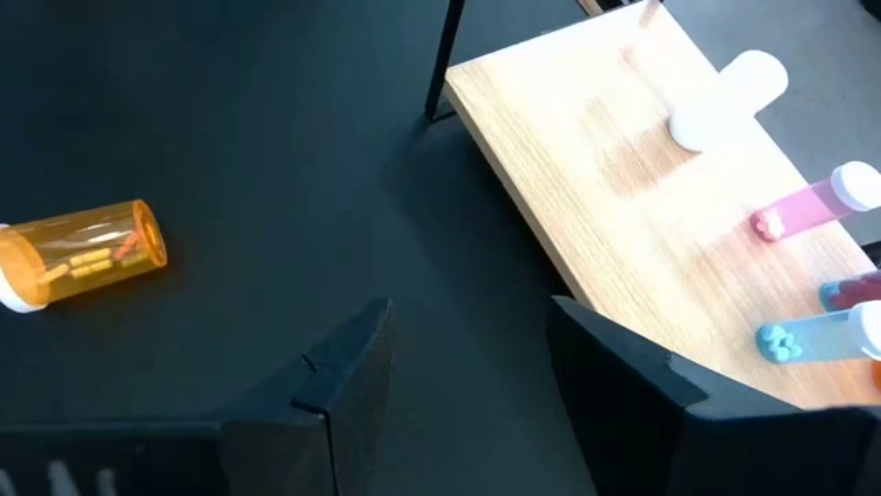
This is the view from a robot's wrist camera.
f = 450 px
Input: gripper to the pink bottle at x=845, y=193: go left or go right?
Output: Right.
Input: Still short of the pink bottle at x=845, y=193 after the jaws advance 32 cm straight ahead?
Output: No.
